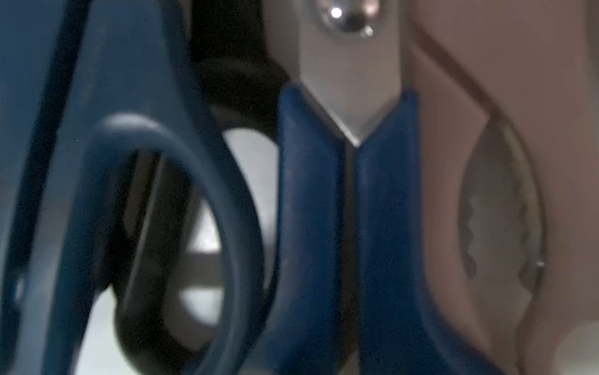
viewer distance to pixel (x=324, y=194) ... 2.9 in
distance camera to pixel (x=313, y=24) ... 2.7 in
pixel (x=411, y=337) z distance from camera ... 2.9 in
